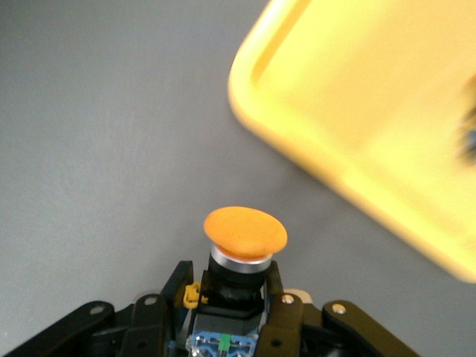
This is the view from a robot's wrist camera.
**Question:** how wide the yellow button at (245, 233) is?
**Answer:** Side to side, the width of the yellow button at (245, 233) is about 3.8 centimeters.

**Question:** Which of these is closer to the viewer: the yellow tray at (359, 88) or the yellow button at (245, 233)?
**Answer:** Weighing the yellow tray at (359, 88) against the yellow button at (245, 233) for camera distance, the nearer is the yellow button.

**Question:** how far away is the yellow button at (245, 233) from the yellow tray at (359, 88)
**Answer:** The distance from the yellow tray at (359, 88) to the yellow button at (245, 233) is 17.8 centimeters.

